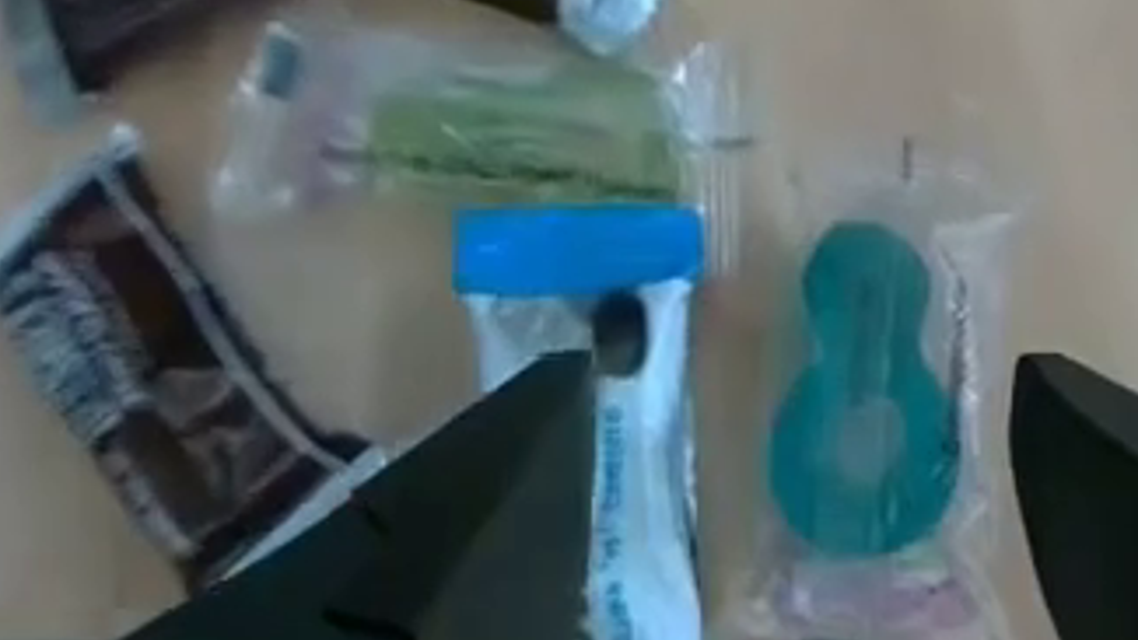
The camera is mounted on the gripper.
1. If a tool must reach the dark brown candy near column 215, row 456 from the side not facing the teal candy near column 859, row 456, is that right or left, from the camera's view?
left
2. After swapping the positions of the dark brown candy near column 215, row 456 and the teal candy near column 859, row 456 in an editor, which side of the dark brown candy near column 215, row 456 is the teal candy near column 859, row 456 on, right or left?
left
